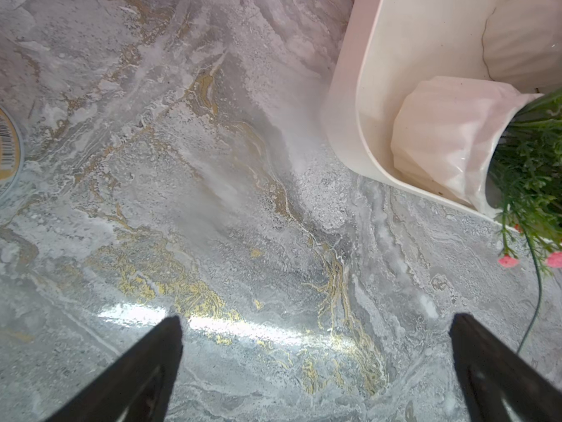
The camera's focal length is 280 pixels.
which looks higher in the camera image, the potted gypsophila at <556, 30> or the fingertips The potted gypsophila at <556, 30>
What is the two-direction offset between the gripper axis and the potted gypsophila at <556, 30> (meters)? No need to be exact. Right: 0.21 m; up: 0.08 m
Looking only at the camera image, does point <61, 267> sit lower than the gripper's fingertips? No
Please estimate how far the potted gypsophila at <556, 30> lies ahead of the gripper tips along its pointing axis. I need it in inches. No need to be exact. 8 in
